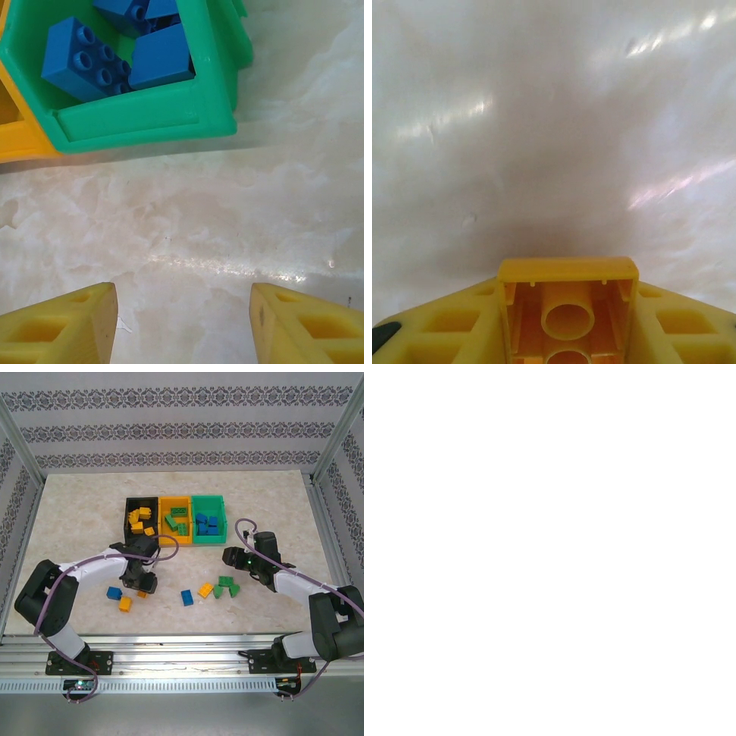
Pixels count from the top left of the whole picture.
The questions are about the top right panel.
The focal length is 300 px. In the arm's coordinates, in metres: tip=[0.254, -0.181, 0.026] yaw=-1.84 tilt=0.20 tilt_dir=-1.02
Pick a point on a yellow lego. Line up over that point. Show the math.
Yellow lego: at (568, 284)
Spot straight below the gripper: (567, 293)
Gap right in the image: about 0.000 m
Gap up in the image: about 0.009 m
Image right, in the arm's axes = (cos(yaw), sin(yaw)) = (cos(-1.84), sin(-1.84)) = (-0.266, -0.964)
Image up, in the arm's axes = (-sin(yaw), cos(yaw)) = (0.964, -0.266)
Move = gap right * image right + gap up * image up = 0.000 * (-0.266, -0.964) + 0.009 * (0.964, -0.266) = (0.009, -0.002) m
Goal = tip + move = (0.254, -0.181) + (0.009, -0.002) = (0.263, -0.183) m
Length of the move = sqrt(0.009^2 + (-0.002)^2) = 0.009 m
Lined up before the move (within 0.02 m)? 0.009 < 0.02, so yes
